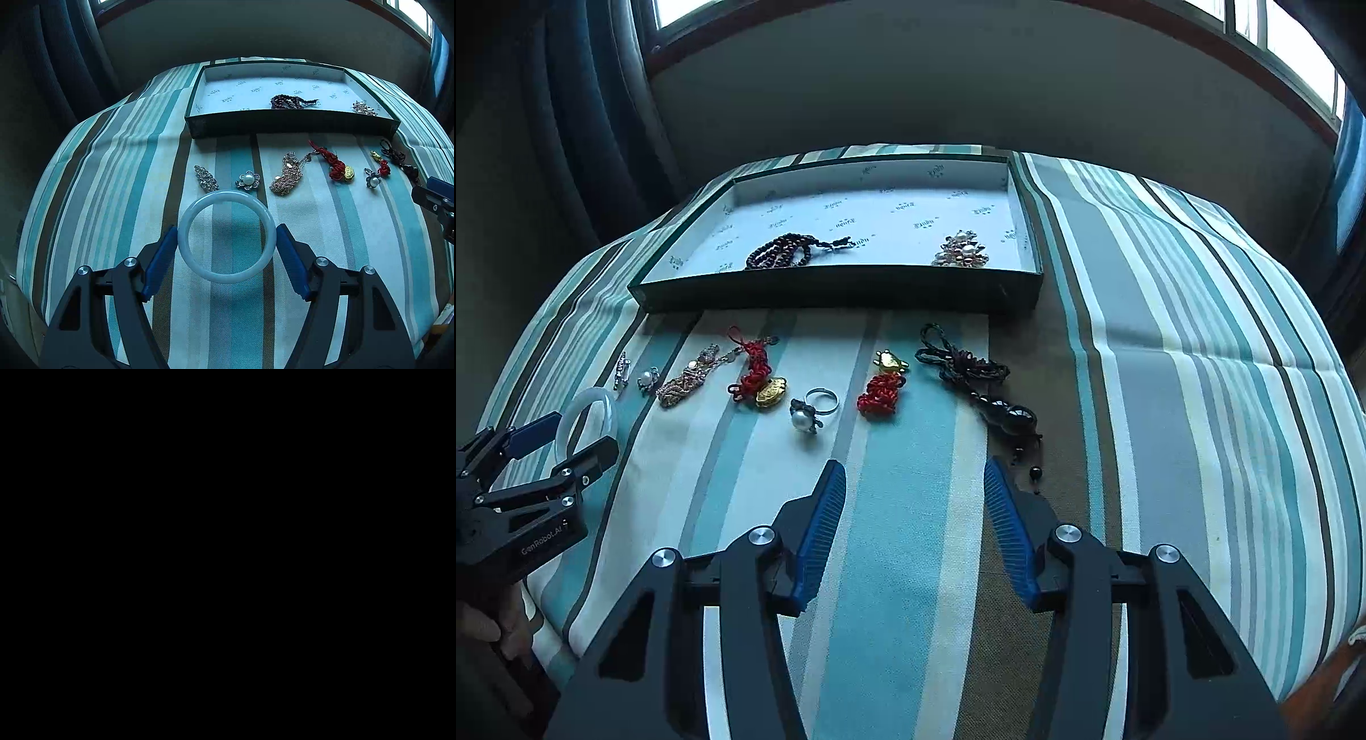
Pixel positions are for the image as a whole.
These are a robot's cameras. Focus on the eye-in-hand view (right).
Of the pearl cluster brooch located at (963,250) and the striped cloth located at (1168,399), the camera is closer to the striped cloth.
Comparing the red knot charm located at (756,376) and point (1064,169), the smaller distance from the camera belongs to the red knot charm located at (756,376).
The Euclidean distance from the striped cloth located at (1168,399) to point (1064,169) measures 41.0 centimetres.
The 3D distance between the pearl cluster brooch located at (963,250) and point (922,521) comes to 17.2 centimetres.
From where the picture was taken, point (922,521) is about 14.5 centimetres away.
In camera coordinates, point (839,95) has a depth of 57.1 centimetres.
